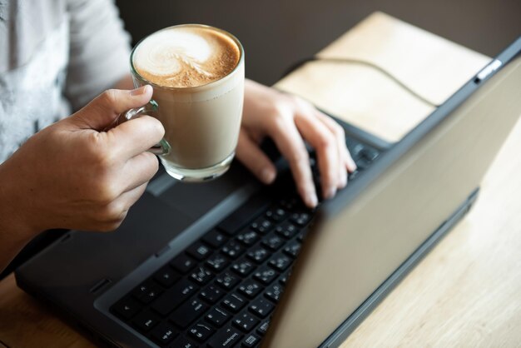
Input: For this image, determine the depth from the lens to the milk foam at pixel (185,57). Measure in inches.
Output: ~29.8 in
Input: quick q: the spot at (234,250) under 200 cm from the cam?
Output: Yes
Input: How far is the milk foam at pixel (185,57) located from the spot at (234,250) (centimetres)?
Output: ~15.5 cm
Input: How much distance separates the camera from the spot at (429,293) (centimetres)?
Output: ~81.3 cm
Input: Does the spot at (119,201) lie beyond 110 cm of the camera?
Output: No
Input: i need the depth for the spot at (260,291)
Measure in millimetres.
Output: ~783 mm
